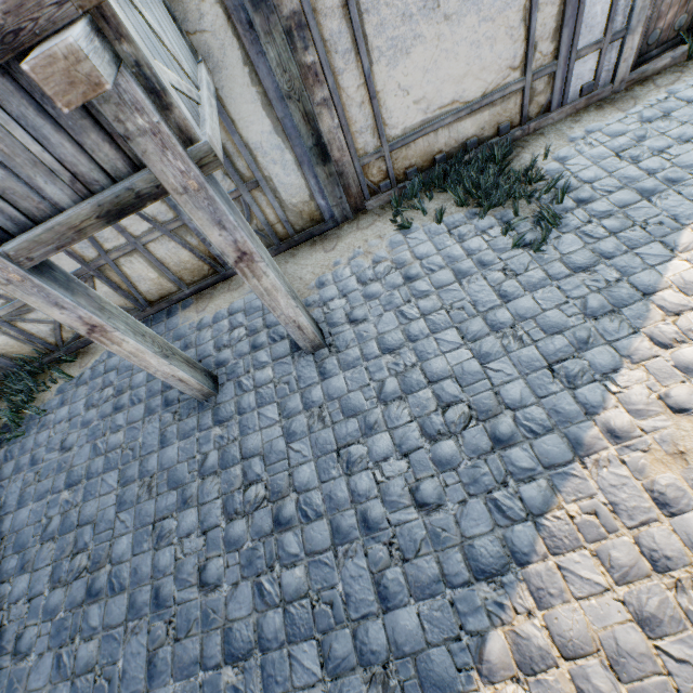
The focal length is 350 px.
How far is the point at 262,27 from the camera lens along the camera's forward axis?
306cm

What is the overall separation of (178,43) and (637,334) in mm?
4268

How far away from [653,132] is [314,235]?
4.10 metres

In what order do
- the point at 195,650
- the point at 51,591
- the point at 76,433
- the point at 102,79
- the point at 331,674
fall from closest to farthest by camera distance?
the point at 102,79 < the point at 331,674 < the point at 195,650 < the point at 51,591 < the point at 76,433

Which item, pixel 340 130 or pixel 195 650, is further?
pixel 340 130

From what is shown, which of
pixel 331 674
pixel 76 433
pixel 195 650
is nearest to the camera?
pixel 331 674

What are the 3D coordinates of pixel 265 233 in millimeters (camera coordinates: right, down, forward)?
(-1087, -1524, 4668)

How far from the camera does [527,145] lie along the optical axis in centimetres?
445

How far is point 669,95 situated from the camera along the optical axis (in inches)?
161

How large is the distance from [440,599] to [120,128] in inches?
138

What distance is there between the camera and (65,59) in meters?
1.38

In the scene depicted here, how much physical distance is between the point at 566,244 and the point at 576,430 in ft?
6.41

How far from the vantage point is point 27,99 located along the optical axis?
5.68ft

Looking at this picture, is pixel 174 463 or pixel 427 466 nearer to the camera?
pixel 427 466

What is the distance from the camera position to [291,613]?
2666mm

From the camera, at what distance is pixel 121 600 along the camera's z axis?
3.14 meters

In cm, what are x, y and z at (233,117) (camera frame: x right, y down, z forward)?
(-116, -234, 355)

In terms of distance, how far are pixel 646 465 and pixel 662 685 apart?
4.00 ft

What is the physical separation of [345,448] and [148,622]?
222 cm

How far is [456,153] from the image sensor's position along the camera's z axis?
4.53 meters

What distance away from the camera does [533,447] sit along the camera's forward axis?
8.88 feet

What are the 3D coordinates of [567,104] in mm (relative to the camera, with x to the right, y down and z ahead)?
(2803, -3064, 4387)

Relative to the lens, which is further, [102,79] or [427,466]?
[427,466]
